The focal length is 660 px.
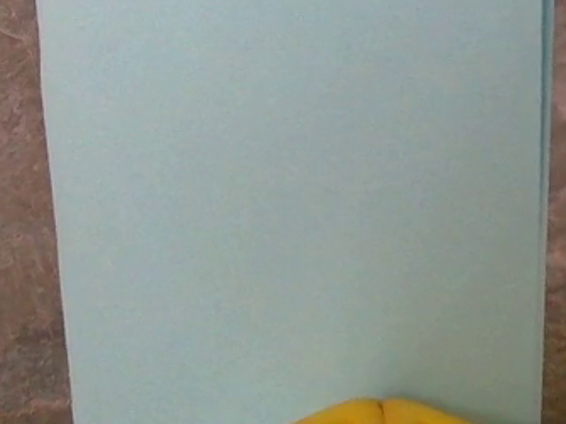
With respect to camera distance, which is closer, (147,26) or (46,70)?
(147,26)

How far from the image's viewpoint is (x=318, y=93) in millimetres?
97

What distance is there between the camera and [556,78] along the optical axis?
7.8cm

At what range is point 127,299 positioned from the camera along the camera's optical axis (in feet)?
0.440

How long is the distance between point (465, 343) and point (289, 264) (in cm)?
3.0

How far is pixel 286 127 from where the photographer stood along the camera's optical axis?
101mm

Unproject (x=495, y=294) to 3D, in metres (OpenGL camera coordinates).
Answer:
(0.028, -0.011, -0.084)

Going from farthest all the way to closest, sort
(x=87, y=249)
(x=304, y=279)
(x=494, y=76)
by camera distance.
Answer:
1. (x=87, y=249)
2. (x=304, y=279)
3. (x=494, y=76)

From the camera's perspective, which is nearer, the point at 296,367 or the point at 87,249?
the point at 296,367

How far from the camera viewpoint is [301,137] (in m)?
0.099

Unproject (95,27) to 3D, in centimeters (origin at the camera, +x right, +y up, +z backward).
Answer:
(-3.5, 3.5, -13.1)

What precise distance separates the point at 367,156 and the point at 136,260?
5.7cm

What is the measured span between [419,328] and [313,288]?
0.060 feet

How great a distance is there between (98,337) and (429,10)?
0.319ft

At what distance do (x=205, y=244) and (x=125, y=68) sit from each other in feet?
0.120

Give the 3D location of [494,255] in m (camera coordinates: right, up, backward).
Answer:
(0.028, -0.006, -0.084)

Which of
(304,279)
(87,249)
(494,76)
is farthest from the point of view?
(87,249)

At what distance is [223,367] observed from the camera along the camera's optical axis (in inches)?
4.61

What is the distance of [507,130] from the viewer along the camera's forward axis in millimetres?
81

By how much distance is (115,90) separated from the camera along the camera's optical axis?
5.05 inches

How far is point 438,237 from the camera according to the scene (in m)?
0.087

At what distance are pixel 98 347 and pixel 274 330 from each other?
0.053 metres

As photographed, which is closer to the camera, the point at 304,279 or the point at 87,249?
the point at 304,279
